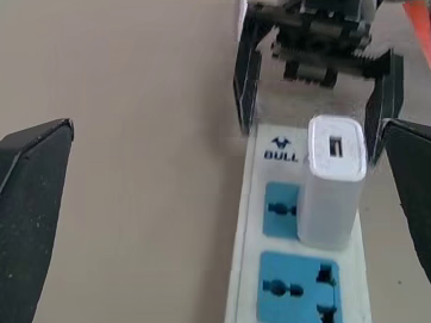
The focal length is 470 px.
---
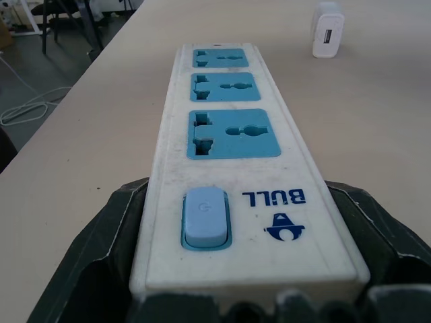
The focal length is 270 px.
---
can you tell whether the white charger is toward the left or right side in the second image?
right

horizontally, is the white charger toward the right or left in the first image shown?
right

